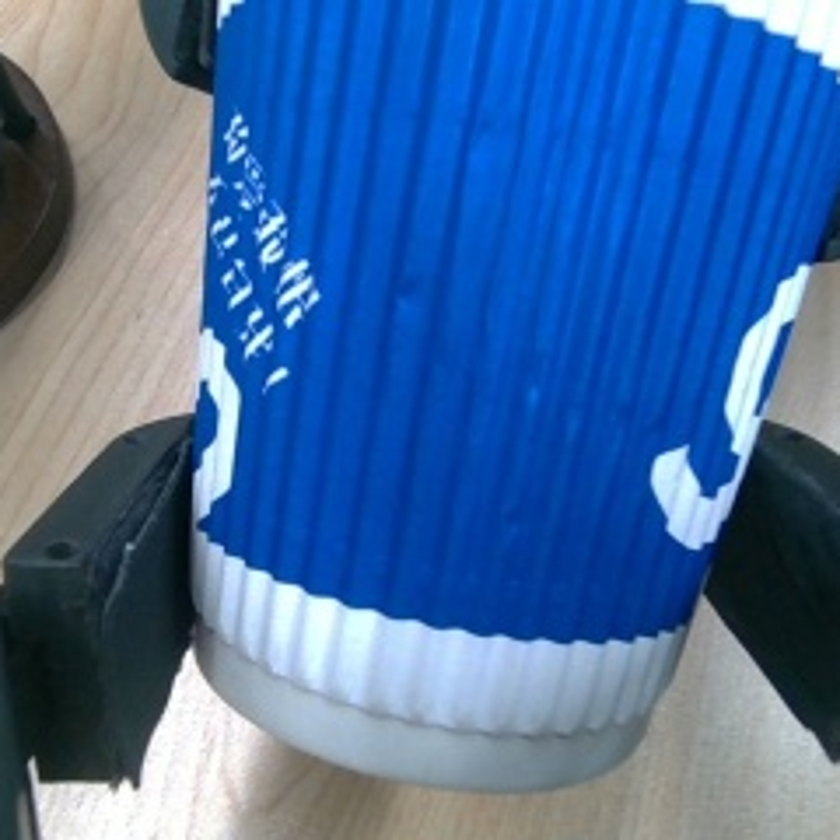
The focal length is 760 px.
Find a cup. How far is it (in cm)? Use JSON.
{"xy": [509, 316], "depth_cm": 5.5}
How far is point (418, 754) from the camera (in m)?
0.069
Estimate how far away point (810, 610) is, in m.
0.078
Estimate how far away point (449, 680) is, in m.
0.067
